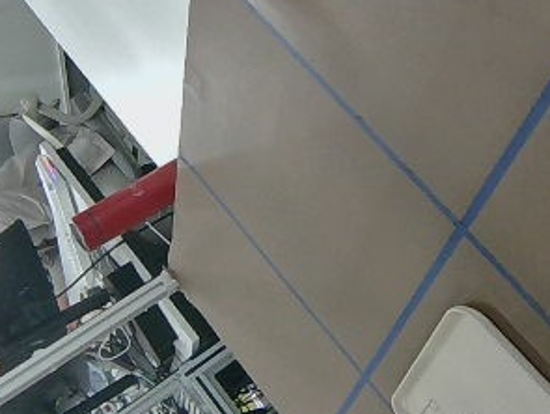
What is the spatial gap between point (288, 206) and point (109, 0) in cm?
60.1

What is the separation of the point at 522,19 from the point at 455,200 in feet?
0.702

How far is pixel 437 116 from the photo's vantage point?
2.276 feet

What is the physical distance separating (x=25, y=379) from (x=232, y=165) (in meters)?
0.572

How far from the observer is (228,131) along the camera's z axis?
1.050 m

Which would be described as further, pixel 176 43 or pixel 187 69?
pixel 176 43

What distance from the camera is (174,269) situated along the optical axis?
1.543 metres

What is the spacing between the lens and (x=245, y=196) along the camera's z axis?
3.655 feet

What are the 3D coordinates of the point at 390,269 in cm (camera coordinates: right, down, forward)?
(12.0, 6.4, 89.8)

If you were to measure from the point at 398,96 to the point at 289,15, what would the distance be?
14.3 cm

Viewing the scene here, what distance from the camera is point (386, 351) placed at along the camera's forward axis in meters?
1.009

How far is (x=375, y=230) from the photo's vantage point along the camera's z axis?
2.884 ft

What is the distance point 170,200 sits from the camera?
57.61 inches

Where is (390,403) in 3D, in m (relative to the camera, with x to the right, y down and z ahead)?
(0.142, 0.239, 1.079)

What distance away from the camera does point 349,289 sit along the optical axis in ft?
3.289

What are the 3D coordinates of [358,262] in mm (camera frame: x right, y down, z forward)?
(92, 60, 948)

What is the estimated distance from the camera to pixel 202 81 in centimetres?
103.6

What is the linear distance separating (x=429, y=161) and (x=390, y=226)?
0.425 feet

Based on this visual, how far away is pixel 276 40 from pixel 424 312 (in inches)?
12.40
